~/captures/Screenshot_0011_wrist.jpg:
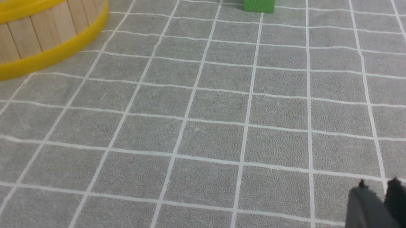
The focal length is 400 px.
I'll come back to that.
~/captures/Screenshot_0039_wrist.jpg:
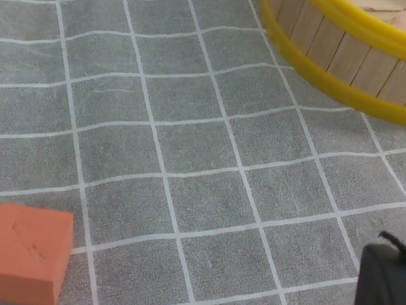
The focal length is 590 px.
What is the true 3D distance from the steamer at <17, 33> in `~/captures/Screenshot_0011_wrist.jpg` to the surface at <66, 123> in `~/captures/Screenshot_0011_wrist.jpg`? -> About 9.3 centimeters.
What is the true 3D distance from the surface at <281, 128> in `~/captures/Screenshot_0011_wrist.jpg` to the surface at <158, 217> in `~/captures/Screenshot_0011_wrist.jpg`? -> That's roughly 11.7 centimeters.
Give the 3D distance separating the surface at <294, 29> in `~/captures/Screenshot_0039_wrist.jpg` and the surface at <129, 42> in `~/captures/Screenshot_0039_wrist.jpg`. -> Roughly 11.4 centimeters in a straight line.
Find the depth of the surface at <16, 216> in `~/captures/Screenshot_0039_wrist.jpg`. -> Around 27.8 centimeters.
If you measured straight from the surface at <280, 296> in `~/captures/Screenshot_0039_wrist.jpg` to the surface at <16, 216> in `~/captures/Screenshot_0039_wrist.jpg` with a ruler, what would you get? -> Best guess: 14.4 centimeters.
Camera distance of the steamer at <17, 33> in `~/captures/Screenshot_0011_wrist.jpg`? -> It's about 34.4 centimeters away.
